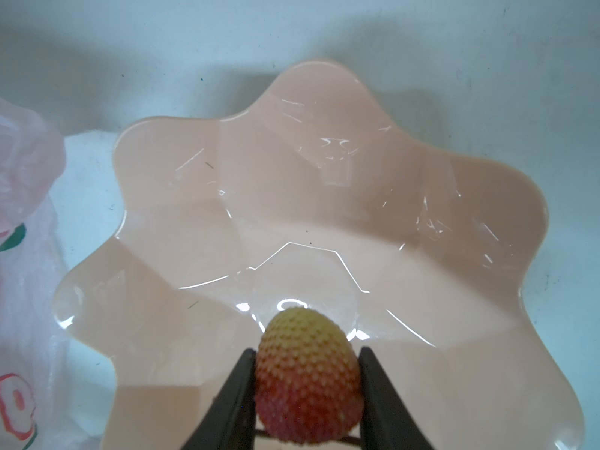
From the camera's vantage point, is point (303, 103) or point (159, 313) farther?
point (159, 313)

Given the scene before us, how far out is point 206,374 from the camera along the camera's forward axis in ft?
0.601

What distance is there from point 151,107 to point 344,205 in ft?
0.520

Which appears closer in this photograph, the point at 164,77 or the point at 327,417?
the point at 327,417

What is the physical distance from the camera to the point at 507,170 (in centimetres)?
9.9

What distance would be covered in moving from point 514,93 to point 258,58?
167 millimetres

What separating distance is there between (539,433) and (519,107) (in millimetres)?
165

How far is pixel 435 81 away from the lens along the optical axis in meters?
0.160

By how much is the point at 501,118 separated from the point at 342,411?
7.18 inches

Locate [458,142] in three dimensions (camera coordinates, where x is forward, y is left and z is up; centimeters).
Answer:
(16.2, -10.3, 5.0)

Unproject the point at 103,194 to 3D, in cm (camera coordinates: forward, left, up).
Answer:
(19.9, 15.4, 2.3)

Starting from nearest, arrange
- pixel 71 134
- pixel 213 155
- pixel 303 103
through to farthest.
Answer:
pixel 303 103 < pixel 213 155 < pixel 71 134

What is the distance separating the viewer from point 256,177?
145 millimetres

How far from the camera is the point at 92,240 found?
0.205 m

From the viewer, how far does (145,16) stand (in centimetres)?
18.2

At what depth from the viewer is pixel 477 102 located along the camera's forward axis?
15.8 cm

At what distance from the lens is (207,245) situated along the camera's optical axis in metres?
0.170
